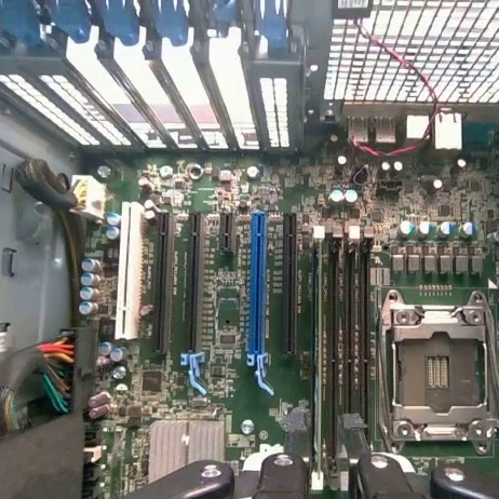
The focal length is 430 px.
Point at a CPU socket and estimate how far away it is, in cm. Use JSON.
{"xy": [441, 400], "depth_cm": 27.2}
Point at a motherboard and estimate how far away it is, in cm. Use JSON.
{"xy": [331, 283], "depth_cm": 28.1}
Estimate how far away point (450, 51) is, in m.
0.207
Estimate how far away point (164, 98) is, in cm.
21.9
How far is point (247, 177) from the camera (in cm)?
29.0
